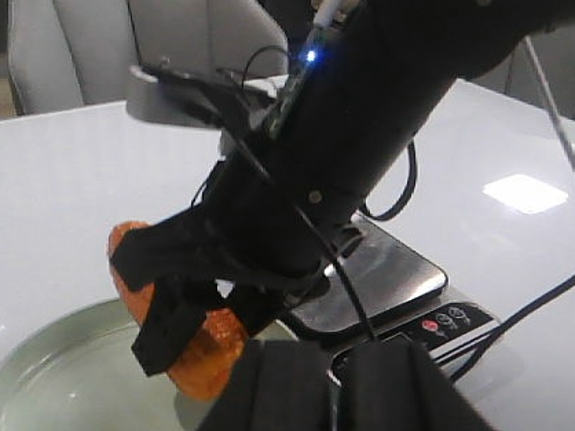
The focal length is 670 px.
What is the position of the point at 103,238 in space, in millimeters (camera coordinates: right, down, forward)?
(-168, 22, 636)

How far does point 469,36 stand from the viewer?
0.255 m

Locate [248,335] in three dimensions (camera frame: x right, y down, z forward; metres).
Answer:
(-0.022, 0.067, 0.379)

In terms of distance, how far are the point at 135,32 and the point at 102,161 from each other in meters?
0.544

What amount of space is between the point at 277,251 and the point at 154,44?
1.024m

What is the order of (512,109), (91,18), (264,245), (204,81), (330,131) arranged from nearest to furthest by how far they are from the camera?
(330,131) < (264,245) < (204,81) < (512,109) < (91,18)

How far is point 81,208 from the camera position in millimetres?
684

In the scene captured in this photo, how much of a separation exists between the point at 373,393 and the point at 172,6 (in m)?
1.244

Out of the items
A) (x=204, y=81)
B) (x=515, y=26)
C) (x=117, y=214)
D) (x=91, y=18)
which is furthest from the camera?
(x=91, y=18)

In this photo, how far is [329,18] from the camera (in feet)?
0.969

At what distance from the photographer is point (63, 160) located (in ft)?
2.561

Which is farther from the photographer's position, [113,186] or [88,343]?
[113,186]

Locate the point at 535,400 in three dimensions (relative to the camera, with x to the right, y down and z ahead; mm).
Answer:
(174, 129, 462)

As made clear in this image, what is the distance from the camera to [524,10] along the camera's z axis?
0.248 m

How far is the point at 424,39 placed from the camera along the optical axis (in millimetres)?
259

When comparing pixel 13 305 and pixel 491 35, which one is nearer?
pixel 491 35

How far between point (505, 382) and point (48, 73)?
89.3 centimetres

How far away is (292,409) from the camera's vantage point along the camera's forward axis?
87mm

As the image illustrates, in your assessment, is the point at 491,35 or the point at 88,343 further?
the point at 88,343

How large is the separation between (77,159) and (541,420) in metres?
0.568

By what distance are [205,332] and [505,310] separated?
297 millimetres

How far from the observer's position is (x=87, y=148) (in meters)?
0.812

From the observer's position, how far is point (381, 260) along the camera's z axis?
0.541m
